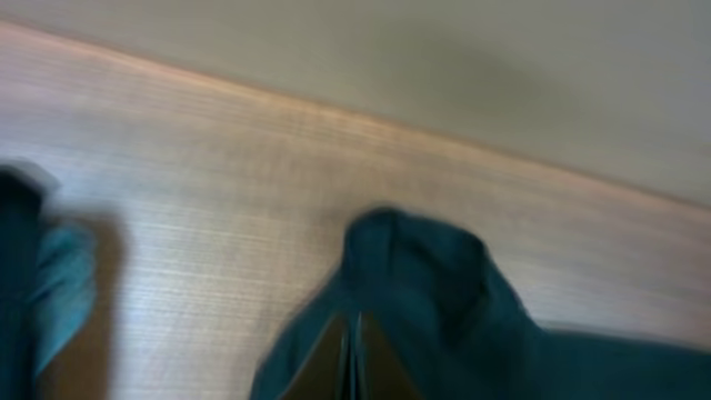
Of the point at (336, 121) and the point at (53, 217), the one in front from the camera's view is the point at (53, 217).
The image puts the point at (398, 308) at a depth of 0.260 meters.
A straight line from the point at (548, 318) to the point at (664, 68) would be 0.190 meters long.
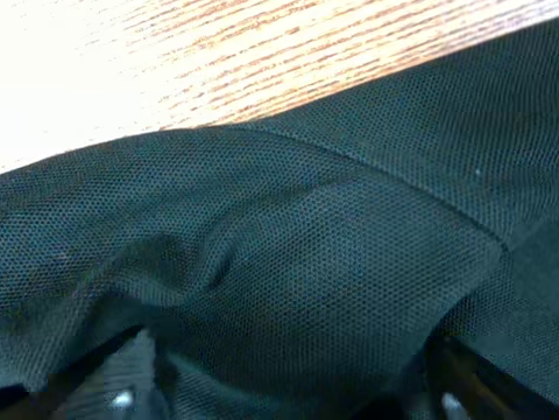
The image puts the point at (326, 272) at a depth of 0.083 meters.
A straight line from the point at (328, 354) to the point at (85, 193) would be 0.068 meters long.
